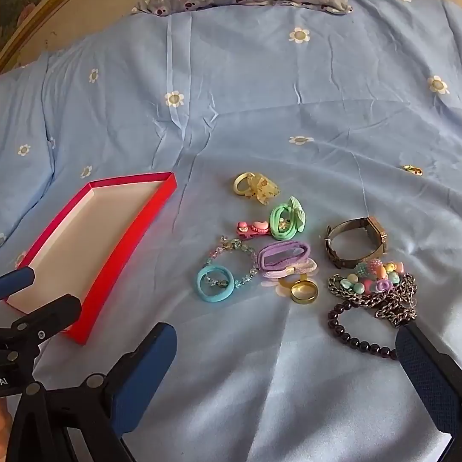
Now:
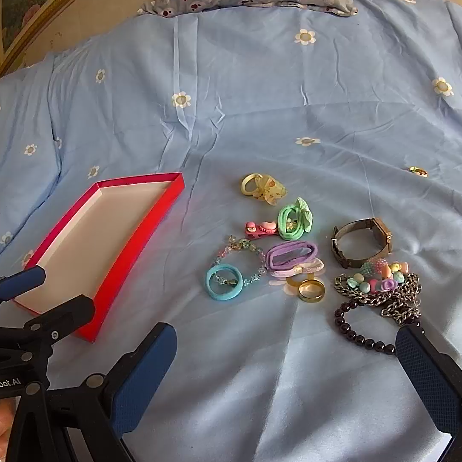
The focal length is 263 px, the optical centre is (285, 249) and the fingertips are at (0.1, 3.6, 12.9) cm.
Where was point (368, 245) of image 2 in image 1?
[362, 244]
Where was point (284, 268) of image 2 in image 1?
[276, 268]
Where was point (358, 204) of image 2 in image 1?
[353, 203]
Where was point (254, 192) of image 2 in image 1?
[246, 192]
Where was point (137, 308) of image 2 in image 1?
[128, 309]
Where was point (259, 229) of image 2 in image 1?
[251, 229]
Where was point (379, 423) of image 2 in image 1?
[375, 429]
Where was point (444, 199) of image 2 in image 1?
[440, 198]
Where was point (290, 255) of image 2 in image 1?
[283, 255]
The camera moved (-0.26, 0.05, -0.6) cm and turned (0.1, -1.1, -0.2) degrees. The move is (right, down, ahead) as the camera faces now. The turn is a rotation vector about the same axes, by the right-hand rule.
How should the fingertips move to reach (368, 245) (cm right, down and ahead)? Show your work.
Same point in image 1: (362, 244)
Lens distortion: small
Without the rotation = (362, 244) rotated by (-0.1, 1.1, 0.2) degrees = (368, 245)
Disparity in x = 368 - 368 = 0 px, too small to triangulate
Estimated depth ≈ 25.7 cm
Right of the camera ≈ 8.4 cm
Down from the camera ≈ -0.4 cm
From the fingertips = (right, down, depth) - fingertips = (8.4, -0.4, 25.7) - (0.1, 3.6, 12.9) = (8.3, -4.0, 12.8) cm
Between the fingers? no
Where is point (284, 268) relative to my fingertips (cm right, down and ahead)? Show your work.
Same point in image 1: (276, 268)
Lens distortion: small
Without the rotation = (276, 268) rotated by (-0.1, 1.1, 0.2) degrees = (281, 268)
Disparity in x = 281 - 284 = -3 px, too small to triangulate
Estimated depth ≈ 23.3 cm
Right of the camera = (x - centre x) * depth / focal length = (284 - 285) * 23.3 / 263 = -0.1 cm
Down from the camera = (y - centre y) * depth / focal length = (268 - 249) * 23.3 / 263 = 1.7 cm
From the fingertips = (right, down, depth) - fingertips = (-0.1, 1.7, 23.3) - (0.1, 3.6, 12.9) = (-0.2, -1.9, 10.4) cm
Between the fingers? no
